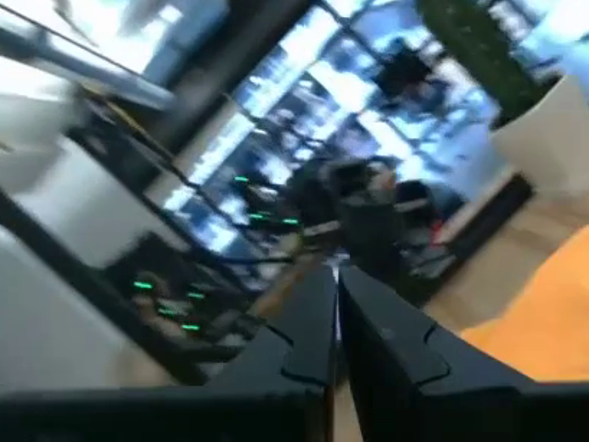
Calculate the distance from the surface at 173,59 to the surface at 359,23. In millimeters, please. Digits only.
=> 1789
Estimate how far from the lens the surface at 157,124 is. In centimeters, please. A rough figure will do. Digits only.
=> 448
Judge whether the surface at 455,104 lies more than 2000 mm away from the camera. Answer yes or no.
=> Yes
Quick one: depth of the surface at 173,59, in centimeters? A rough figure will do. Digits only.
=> 438
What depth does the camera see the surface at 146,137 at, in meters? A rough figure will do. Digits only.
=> 4.40
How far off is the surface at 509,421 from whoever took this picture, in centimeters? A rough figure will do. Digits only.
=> 4
